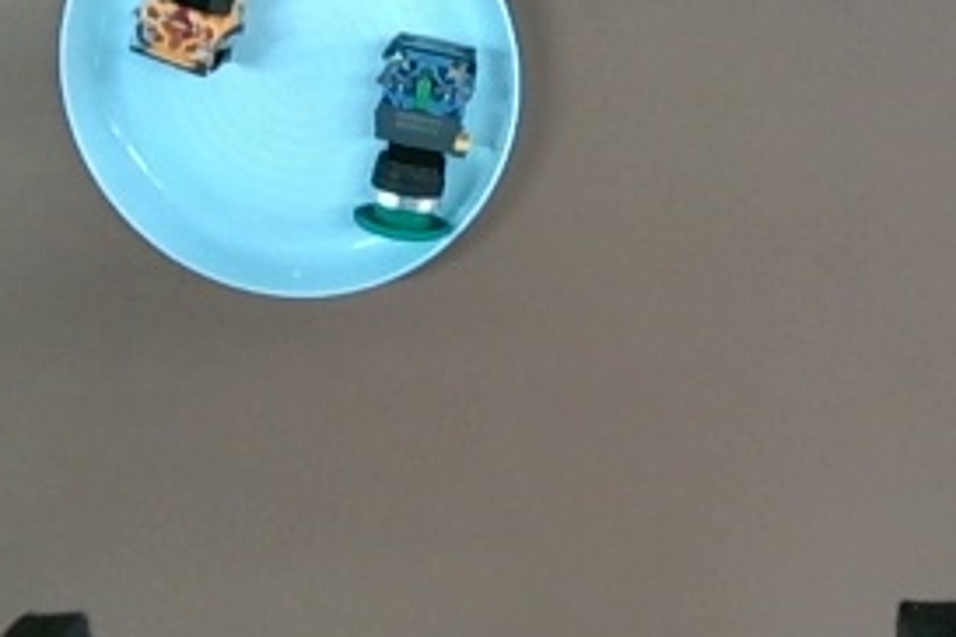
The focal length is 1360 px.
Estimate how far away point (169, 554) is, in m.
0.611
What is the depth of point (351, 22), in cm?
54.7
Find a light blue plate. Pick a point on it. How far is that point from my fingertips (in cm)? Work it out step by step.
Where the fingertips would meet: at (503, 632), depth ≈ 16.4 cm
Light blue plate: at (239, 166), depth ≈ 56.2 cm
Ahead = object depth − fingertip depth = 56.2 − 16.4 = 39.8 cm
Right of the fingertips ≈ -13.4 cm
Down from the fingertips ≈ -4.3 cm
Distance = √(ahead² + right² + down²) = √(39.8² + (-13.4)² + (-4.3)²) = 42.2 cm
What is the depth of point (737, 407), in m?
0.583
